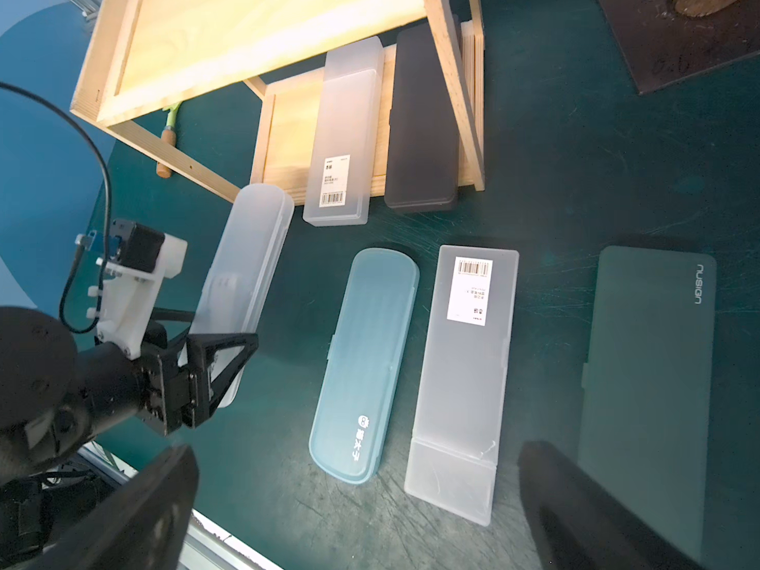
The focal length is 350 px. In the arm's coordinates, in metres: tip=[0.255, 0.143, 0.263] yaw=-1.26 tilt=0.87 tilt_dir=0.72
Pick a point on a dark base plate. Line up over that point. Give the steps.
Dark base plate: pixel (712, 37)
Where the gripper would land: (469, 418)
Gap right in the image: about 0.229 m
Gap up in the image: about 0.291 m
Image right, in the arm's axes = (cos(yaw), sin(yaw)) = (cos(-1.26), sin(-1.26)) = (0.306, -0.952)
Image up, in the arm's axes = (-sin(yaw), cos(yaw)) = (0.952, 0.306)
Move = gap right * image right + gap up * image up = 0.229 * (0.306, -0.952) + 0.291 * (0.952, 0.306) = (0.347, -0.129) m
Goal = tip + move = (0.255, 0.143) + (0.347, -0.129) = (0.602, 0.014) m
Distance to move = sqrt(0.347^2 + (-0.129)^2) = 0.370 m
Lined up before the move (within 0.02 m)? 0.370 >= 0.02, so no
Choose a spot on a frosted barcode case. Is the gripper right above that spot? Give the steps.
Frosted barcode case: pixel (340, 140)
Where the gripper would land: (469, 418)
Gap right in the image: about -0.110 m
Gap up in the image: about 0.274 m
Image right, in the arm's axes = (cos(yaw), sin(yaw)) = (cos(-1.26), sin(-1.26)) = (0.306, -0.952)
Image up, in the arm's axes = (-sin(yaw), cos(yaw)) = (0.952, 0.306)
Move = gap right * image right + gap up * image up = -0.110 * (0.306, -0.952) + 0.274 * (0.952, 0.306) = (0.227, 0.189) m
Goal = tip + move = (0.255, 0.143) + (0.227, 0.189) = (0.482, 0.332) m
Distance to move = sqrt(0.227^2 + 0.189^2) = 0.295 m
Lined up (within 0.02 m)? 0.295 >= 0.02, so no
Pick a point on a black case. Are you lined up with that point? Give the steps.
Black case: pixel (422, 130)
Where the gripper would land: (469, 418)
Gap right in the image: about -0.017 m
Gap up in the image: about 0.257 m
Image right, in the arm's axes = (cos(yaw), sin(yaw)) = (cos(-1.26), sin(-1.26)) = (0.306, -0.952)
Image up, in the arm's axes = (-sin(yaw), cos(yaw)) = (0.952, 0.306)
Move = gap right * image right + gap up * image up = -0.017 * (0.306, -0.952) + 0.257 * (0.952, 0.306) = (0.239, 0.095) m
Goal = tip + move = (0.255, 0.143) + (0.239, 0.095) = (0.494, 0.238) m
Distance to move = sqrt(0.239^2 + 0.095^2) = 0.257 m
Lined up (within 0.02 m)? 0.257 >= 0.02, so no
